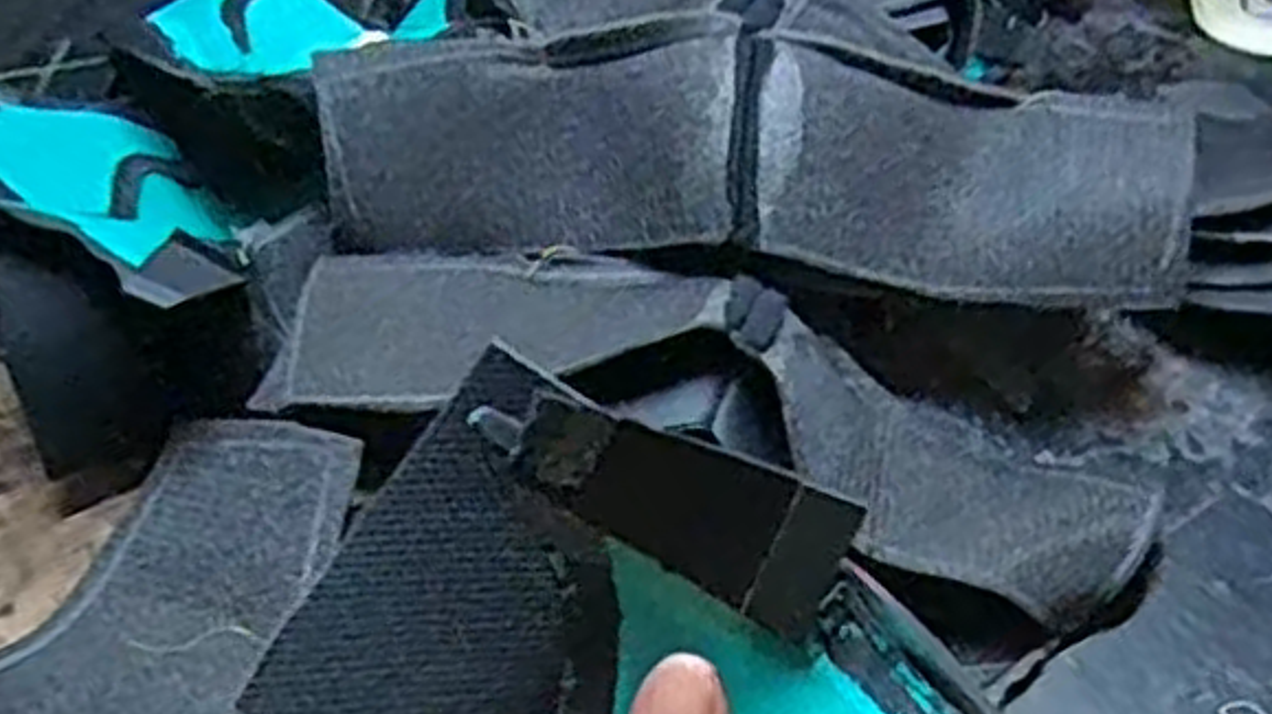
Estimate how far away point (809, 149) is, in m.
0.45
